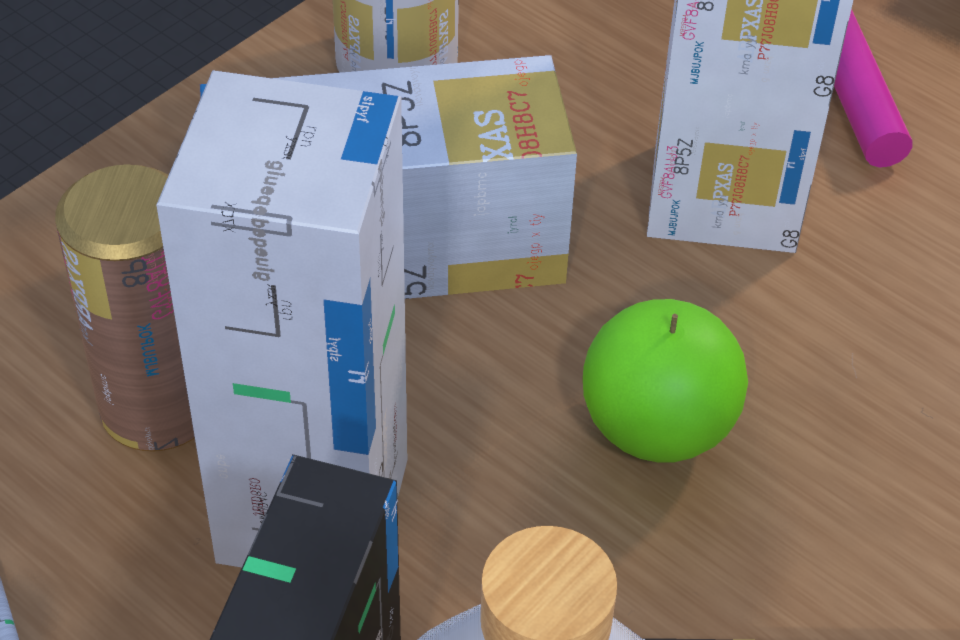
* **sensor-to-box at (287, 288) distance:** 0.620m
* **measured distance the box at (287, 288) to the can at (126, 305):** 0.129m
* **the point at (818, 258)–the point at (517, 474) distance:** 0.202m
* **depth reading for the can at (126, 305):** 0.723m
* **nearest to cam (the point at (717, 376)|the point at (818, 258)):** The point at (717, 376)
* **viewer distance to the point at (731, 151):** 0.844m
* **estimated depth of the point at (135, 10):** 2.328m
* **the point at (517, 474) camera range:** 0.799m
